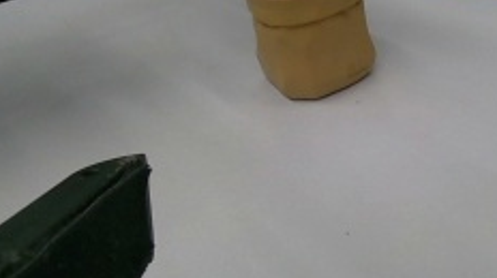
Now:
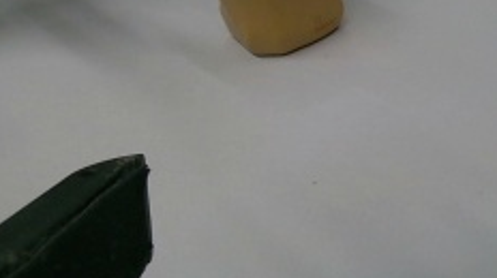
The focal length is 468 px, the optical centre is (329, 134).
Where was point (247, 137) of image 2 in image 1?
[282, 182]
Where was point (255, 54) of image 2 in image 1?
[290, 98]
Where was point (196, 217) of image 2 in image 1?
[233, 261]
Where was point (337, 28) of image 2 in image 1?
[369, 73]
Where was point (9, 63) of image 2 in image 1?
[55, 96]
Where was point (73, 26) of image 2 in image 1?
[115, 62]
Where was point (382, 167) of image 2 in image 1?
[413, 219]
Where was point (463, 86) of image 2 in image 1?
[492, 138]
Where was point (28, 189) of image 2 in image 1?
hidden
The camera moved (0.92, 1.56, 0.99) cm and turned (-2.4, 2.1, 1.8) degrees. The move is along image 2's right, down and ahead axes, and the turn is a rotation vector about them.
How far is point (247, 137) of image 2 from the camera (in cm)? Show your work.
In image 1: (282, 182)
Lens distortion: small
Without the rotation = (282, 182) rotated by (2.4, -2.1, -1.8) degrees = (266, 164)
Shift in y = 164 - 137 = 27 px
Pixels from centre = 164 - 134 = 30 px
Depth = (focal length * move down - pixels from centre * move ahead) / shift = (468 * 1.56 - 30 * 0.99) / 27 = (730.08 - 29.7) / 27 = 700.38 / 27 = 25.9 cm
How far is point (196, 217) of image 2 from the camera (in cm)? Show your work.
In image 1: (233, 261)
Lens distortion: small
Without the rotation = (233, 261) rotated by (2.4, -2.1, -1.8) degrees = (220, 244)
Shift in y = 244 - 217 = 27 px
Pixels from centre = 244 - 134 = 110 px
Depth = (focal length * move down - pixels from centre * move ahead) / shift = (468 * 1.56 - 110 * 0.99) / 27 = (730.08 - 108.9) / 27 = 621.18 / 27 = 23.0 cm
